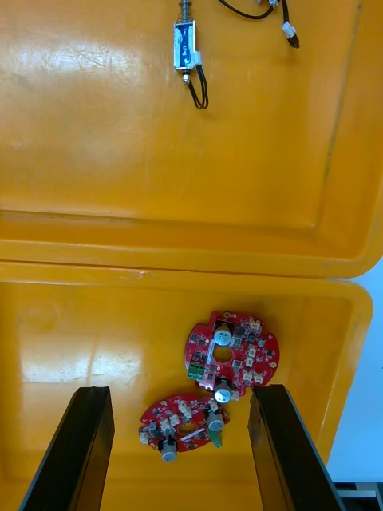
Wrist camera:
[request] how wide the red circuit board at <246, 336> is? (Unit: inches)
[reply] ~3.6 inches.
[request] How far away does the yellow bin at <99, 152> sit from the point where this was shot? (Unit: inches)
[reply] ~9.9 inches.
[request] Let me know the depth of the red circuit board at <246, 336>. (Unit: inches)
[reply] ~11.5 inches.
